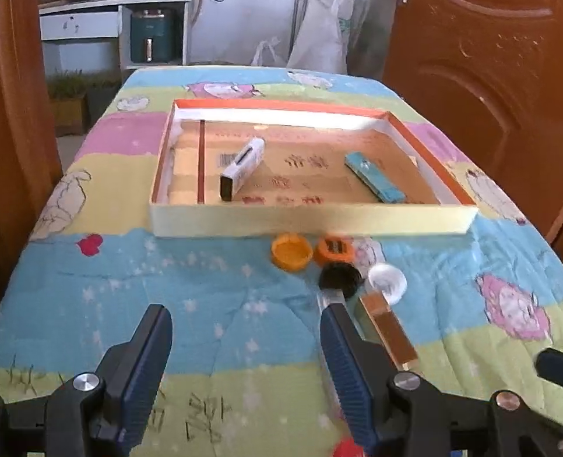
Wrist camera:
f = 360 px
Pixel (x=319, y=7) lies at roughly 1453 millimetres from the camera.
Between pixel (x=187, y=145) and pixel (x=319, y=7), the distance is 1462 millimetres.
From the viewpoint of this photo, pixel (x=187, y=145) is 382 millimetres away.
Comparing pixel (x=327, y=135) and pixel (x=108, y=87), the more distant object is pixel (x=108, y=87).
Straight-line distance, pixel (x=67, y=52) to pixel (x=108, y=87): 401 millimetres.
